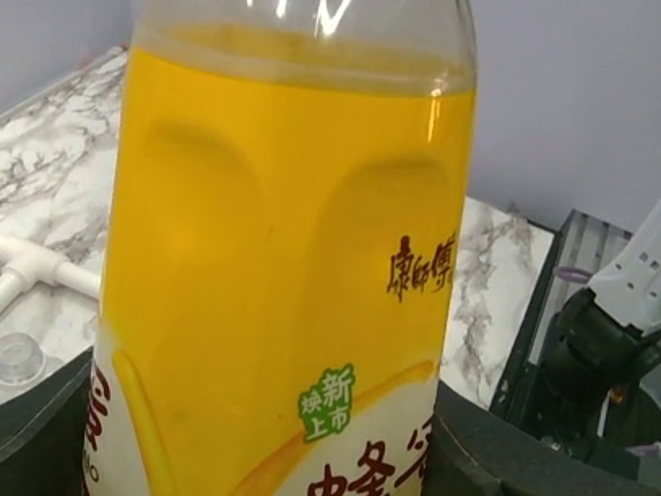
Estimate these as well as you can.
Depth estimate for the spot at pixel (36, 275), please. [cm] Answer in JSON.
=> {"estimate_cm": 62.6}
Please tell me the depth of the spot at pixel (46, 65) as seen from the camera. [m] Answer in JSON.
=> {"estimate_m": 0.892}
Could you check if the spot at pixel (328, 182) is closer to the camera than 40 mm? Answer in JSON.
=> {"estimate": false}
